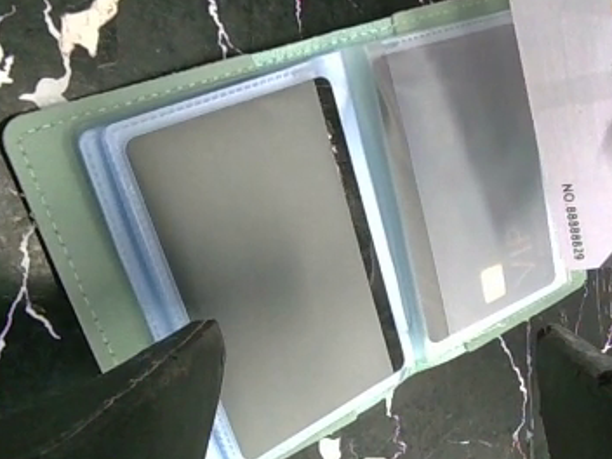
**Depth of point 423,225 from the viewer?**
The z-distance from the camera to point 423,225 is 7.6 inches.

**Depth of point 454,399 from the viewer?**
The z-distance from the camera to point 454,399 is 8.7 inches.

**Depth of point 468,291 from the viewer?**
The z-distance from the camera to point 468,291 is 8.0 inches.

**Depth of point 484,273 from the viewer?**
The z-distance from the camera to point 484,273 is 8.1 inches.

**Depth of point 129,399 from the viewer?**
The z-distance from the camera to point 129,399 is 4.0 inches.

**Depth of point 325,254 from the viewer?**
The z-distance from the camera to point 325,254 is 7.0 inches.

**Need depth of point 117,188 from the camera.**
The distance between the camera and point 117,188 comes out to 6.0 inches.

